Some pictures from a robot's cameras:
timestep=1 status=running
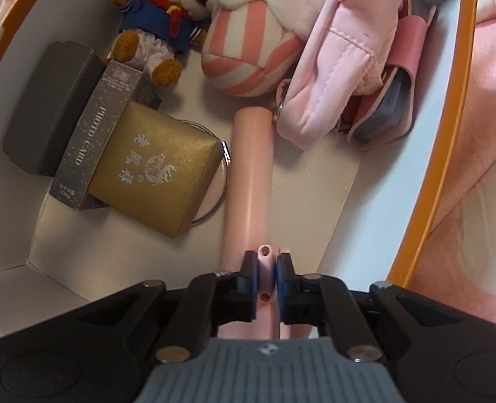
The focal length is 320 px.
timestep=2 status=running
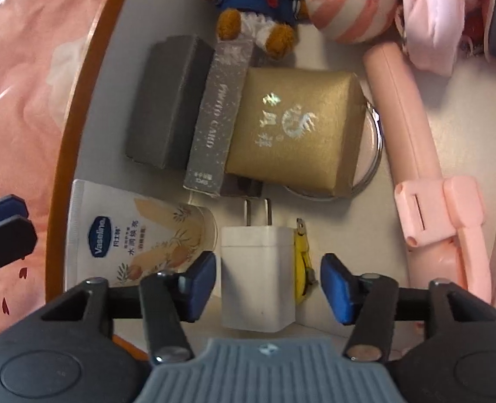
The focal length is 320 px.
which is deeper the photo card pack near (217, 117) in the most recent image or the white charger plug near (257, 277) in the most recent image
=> Probably the photo card pack.
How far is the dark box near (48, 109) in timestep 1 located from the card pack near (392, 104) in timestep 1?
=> My estimate is 18.6 cm.
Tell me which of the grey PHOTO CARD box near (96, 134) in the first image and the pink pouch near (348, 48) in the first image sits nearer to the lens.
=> It's the pink pouch.
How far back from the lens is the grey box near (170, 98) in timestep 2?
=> 16.0 cm, roughly.
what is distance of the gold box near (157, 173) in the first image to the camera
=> I'd say 16.8 cm.
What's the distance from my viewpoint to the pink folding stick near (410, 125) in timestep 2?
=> Looks like 15.5 cm.
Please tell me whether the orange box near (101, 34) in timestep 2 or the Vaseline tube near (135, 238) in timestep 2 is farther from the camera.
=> The more distant is the Vaseline tube.
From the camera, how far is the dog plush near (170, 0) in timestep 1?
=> About 17.8 cm.
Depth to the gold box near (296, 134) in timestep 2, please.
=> 14.8 cm or so.
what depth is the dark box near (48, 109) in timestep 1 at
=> Roughly 14.7 cm.
